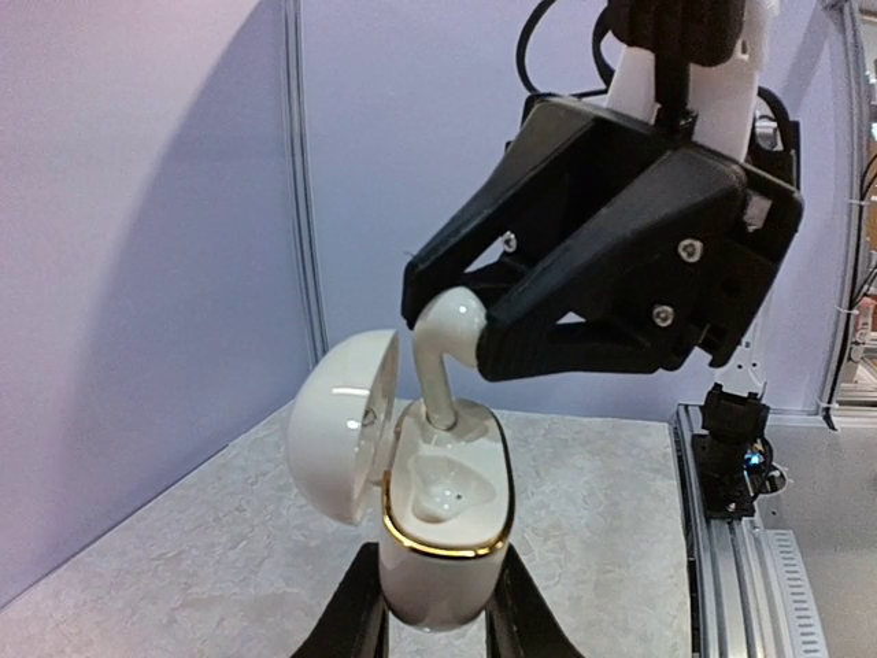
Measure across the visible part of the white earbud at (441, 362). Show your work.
Real size ≈ 2.6 cm
Edges: (429, 416), (458, 288)
Size in pixels = √((458 - 429)² + (416 - 288)²) = 131 px
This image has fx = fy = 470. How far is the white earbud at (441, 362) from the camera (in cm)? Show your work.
Depth = focal length × real size / size in pixels = 470 × 2.6 / 131 = 9.3 cm
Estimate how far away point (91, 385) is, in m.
0.50
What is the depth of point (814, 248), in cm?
58.8
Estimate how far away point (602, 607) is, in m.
0.38
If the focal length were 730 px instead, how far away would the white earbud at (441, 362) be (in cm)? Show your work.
Depth = focal length × real size / size in pixels = 730 × 2.6 / 131 = 14.5 cm
